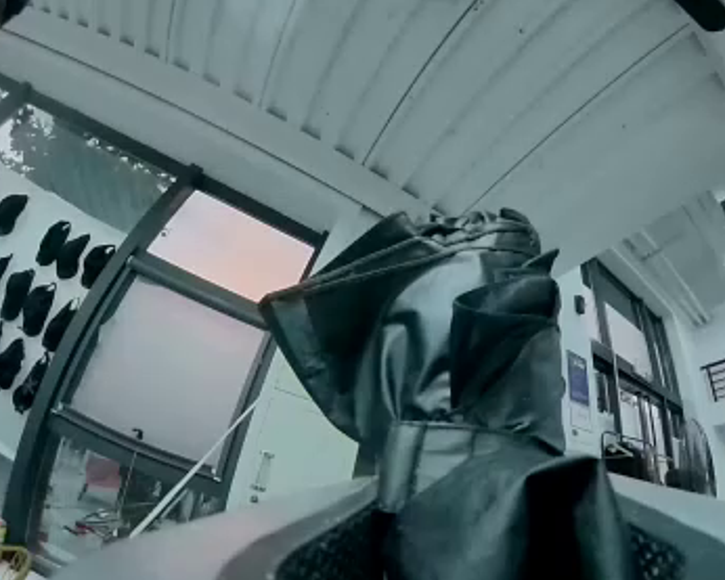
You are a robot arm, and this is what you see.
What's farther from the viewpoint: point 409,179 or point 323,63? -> point 409,179
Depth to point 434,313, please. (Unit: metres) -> 0.1 m
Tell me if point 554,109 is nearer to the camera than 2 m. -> yes
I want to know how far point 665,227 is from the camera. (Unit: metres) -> 3.3 m
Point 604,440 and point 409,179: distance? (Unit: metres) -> 2.6 m
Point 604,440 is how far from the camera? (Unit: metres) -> 1.9 m
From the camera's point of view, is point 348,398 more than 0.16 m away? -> no
